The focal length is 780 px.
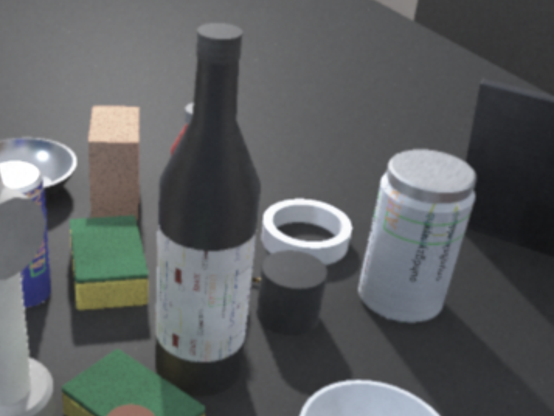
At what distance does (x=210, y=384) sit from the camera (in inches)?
25.32

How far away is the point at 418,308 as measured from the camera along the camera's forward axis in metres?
0.75

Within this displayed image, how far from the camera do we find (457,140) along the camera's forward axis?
111.5cm

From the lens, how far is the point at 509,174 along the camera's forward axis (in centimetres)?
83.9

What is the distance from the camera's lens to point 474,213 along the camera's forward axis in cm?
90.2

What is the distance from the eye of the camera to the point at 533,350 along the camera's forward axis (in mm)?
751

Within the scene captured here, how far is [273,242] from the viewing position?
0.83 metres

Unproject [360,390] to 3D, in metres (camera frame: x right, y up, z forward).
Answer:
(0.067, -0.148, 0.635)

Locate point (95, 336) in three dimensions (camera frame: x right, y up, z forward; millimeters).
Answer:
(-166, -117, 696)

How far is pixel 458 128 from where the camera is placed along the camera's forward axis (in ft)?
3.77

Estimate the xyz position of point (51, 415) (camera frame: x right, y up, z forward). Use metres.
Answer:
(-0.178, -0.165, 0.596)

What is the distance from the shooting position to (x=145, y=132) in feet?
3.45
